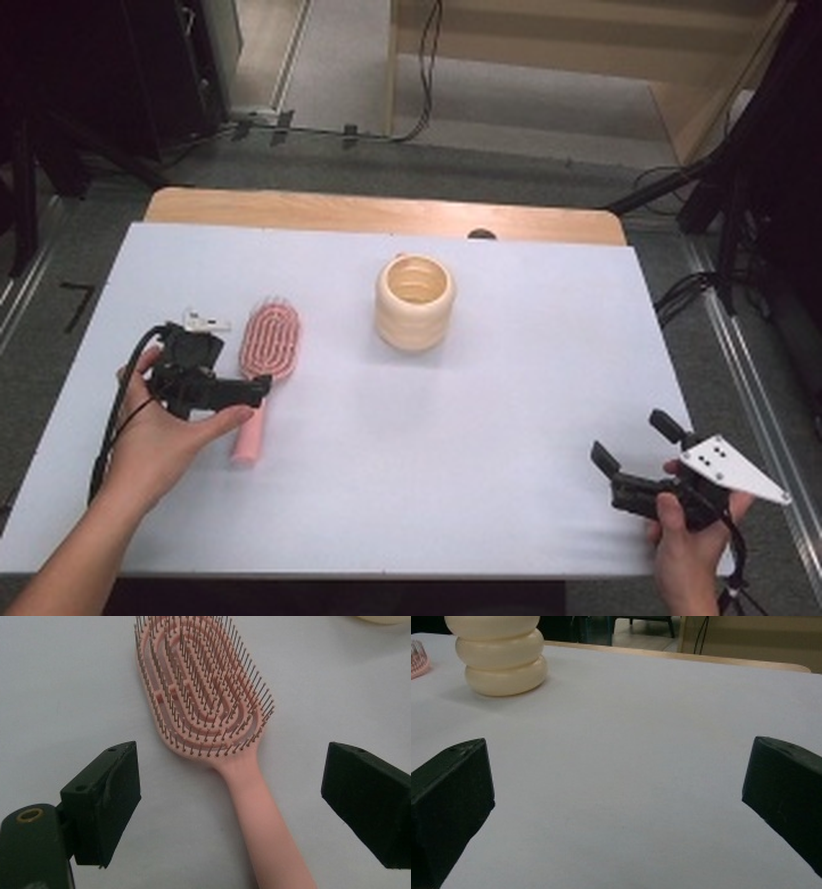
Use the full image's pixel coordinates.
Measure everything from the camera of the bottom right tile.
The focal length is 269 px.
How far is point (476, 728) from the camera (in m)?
0.266
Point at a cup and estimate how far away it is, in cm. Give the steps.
Pixel: (500, 648)
Endpoints: (456, 653), (543, 643)
Span in pixels = √((543 - 456)² + (653 - 643)²) = 88 px
Actual span ≈ 9.9 cm
Depth = focal length × actual span / span in pixels = 269 × 9.9 / 88 = 30.3 cm
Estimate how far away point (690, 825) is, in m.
0.162
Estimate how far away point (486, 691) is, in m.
0.318
